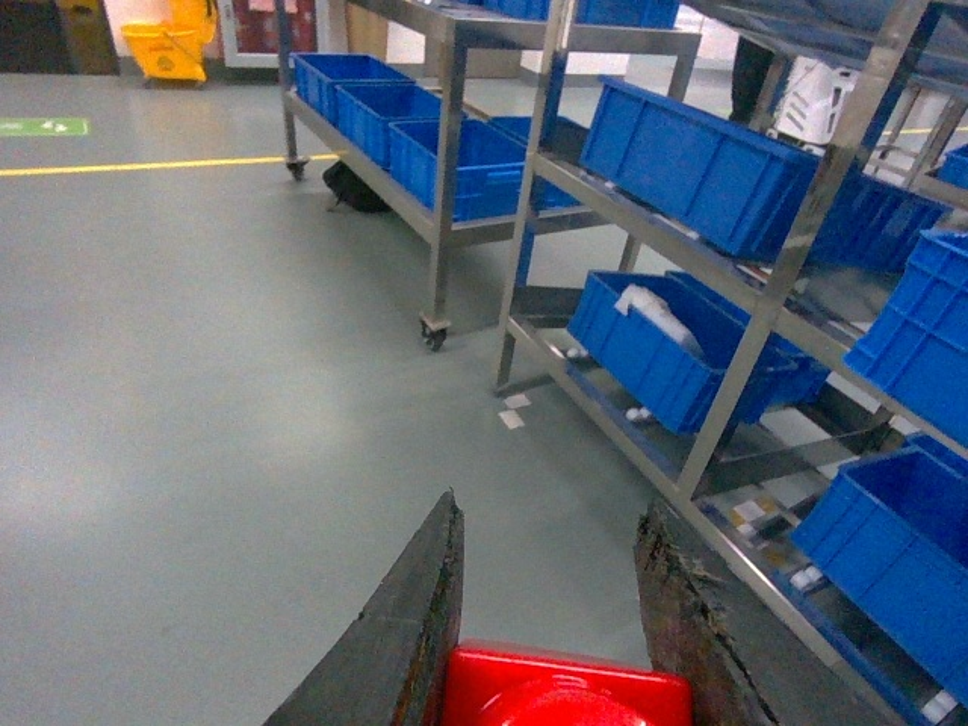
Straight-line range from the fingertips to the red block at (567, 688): 3.0 cm.
